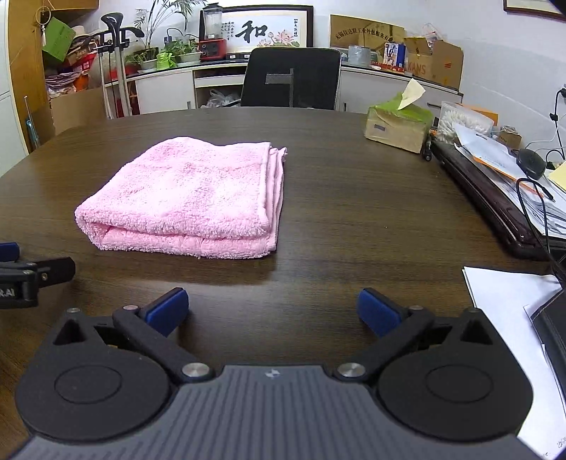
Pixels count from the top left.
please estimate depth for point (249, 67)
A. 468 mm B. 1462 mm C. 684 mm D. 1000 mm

D

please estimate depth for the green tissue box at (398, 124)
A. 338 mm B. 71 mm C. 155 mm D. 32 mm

A

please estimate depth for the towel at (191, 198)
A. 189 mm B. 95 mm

A

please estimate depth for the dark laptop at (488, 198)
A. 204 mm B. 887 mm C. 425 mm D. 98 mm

A

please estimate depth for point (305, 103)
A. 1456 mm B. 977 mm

B

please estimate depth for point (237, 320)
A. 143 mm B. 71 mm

A

